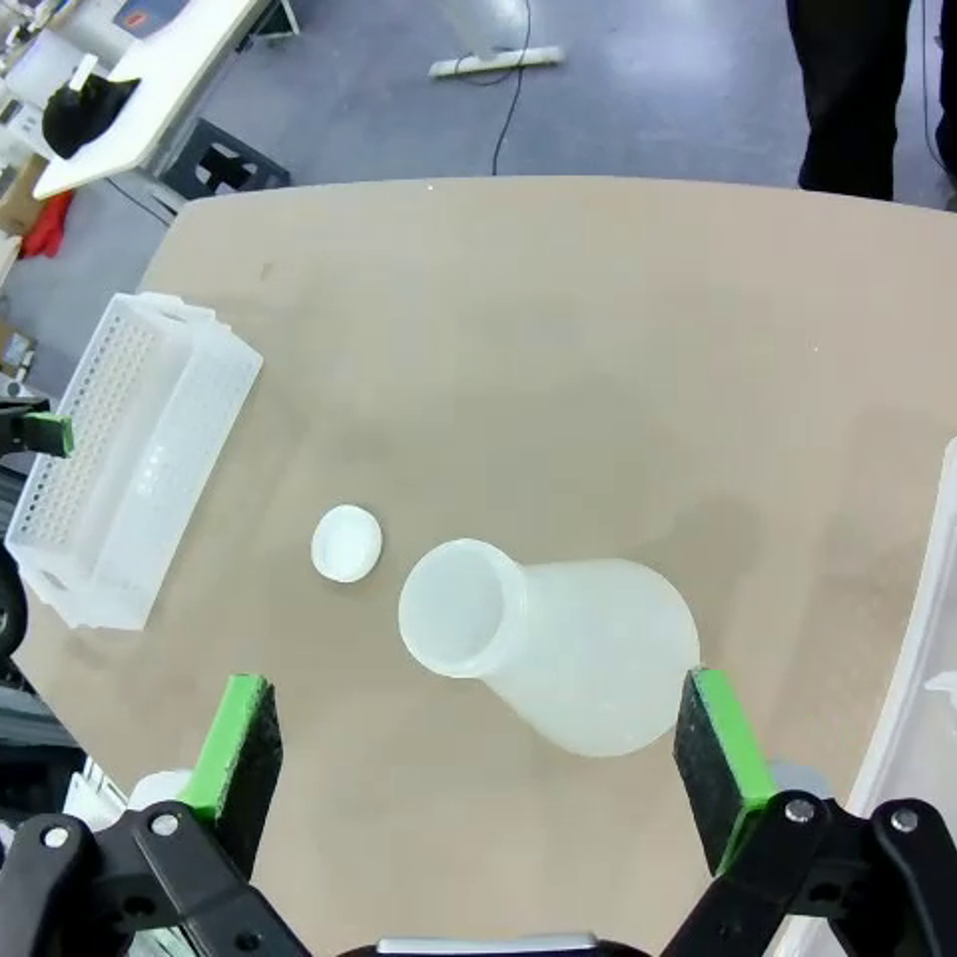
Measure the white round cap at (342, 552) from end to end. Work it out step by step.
Actual size: about 5.3 cm
Edge pixels: (329, 579), (364, 510)
Size in the image = sqrt((364 - 329)^2 + (579 - 510)^2) = 77 px
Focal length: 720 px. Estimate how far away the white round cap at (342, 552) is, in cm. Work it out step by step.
Distance from the camera = focal length * actual size / size in the image = 720 * 5.3 / 77 = 49.6 cm
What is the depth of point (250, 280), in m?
0.665
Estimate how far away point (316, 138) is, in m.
2.303
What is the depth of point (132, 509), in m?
0.542
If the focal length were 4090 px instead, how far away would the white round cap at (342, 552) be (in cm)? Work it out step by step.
Distance from the camera = focal length * actual size / size in the image = 4090 * 5.3 / 77 = 281.5 cm
